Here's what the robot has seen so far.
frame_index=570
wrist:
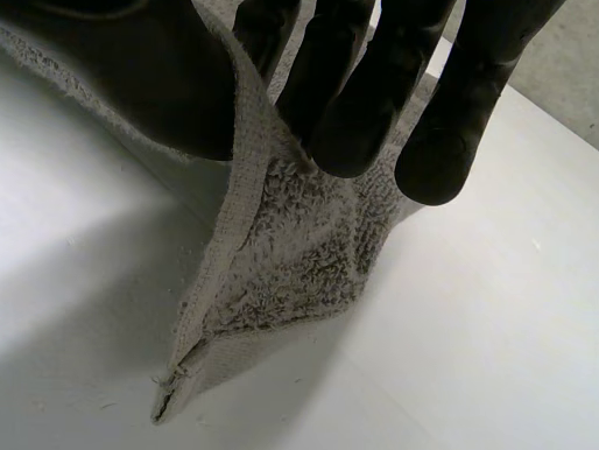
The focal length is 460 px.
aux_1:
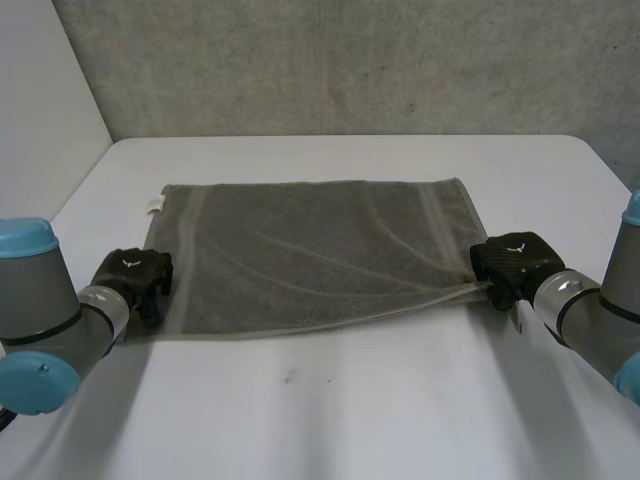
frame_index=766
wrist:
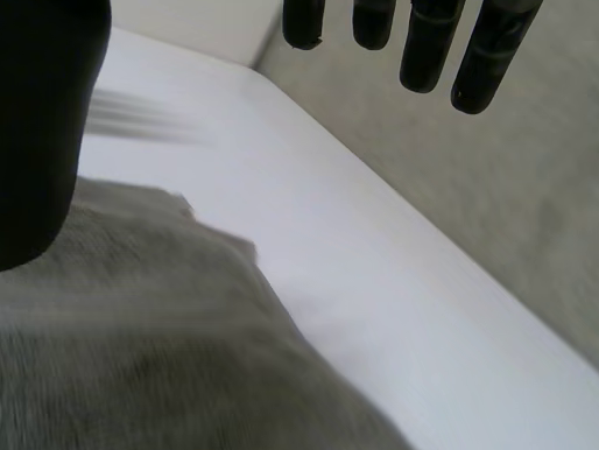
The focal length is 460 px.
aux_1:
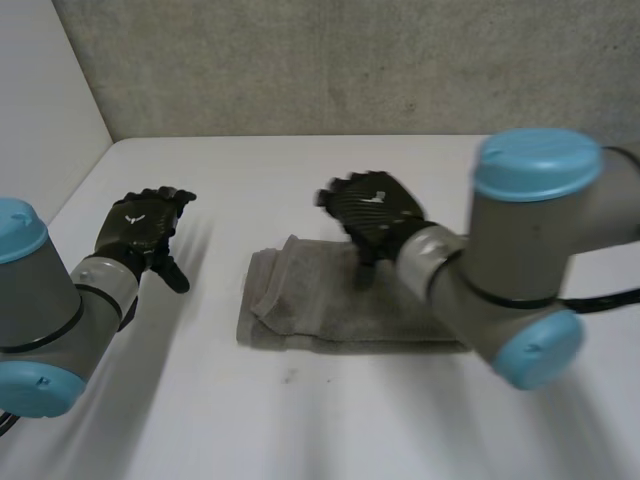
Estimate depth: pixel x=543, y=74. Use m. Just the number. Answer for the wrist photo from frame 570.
0.567

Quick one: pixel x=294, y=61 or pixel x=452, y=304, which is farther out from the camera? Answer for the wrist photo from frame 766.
pixel x=294, y=61

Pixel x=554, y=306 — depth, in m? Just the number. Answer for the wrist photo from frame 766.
0.584

